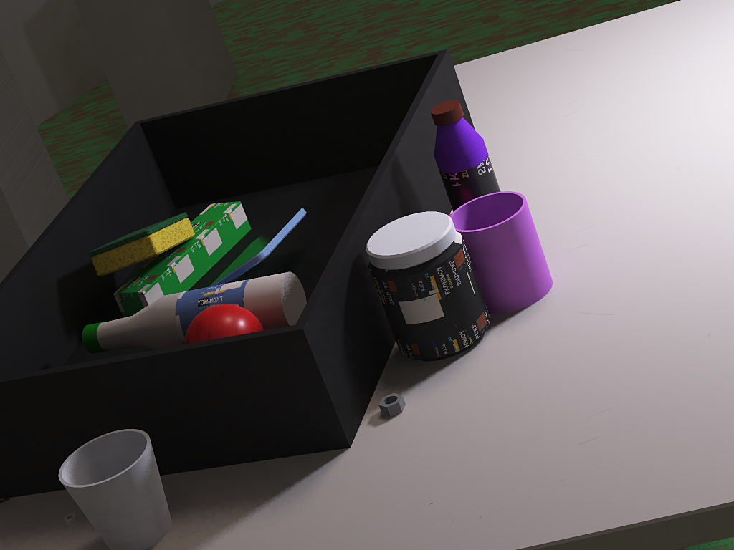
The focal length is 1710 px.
How far is the mug at [504, 251] located from the jar at [427, 286]? Tell me briefly.
Answer:
Best guess: 0.09 metres.
How far is the cup at [122, 497] located from the bottle at [181, 309]? Tell me briefly.
Answer:
Best guess: 0.33 metres.
How far is the point at [298, 397] located from the point at [377, 34]? Tell me briefly.
Answer:
Best guess: 3.92 metres.
How far is the point at [414, 417] located from the point at [138, 266]? Tell me briefly.
Answer:
Best guess: 0.60 metres.
How far is the point at [83, 449] located from the point at [375, 359]? Tell me briefly.
Answer:
Best guess: 0.27 metres.
Check which of the bottle at [181, 309] and the cup at [122, 497] is farther from the camera. Tell me briefly.
Answer:
Looks like the bottle.
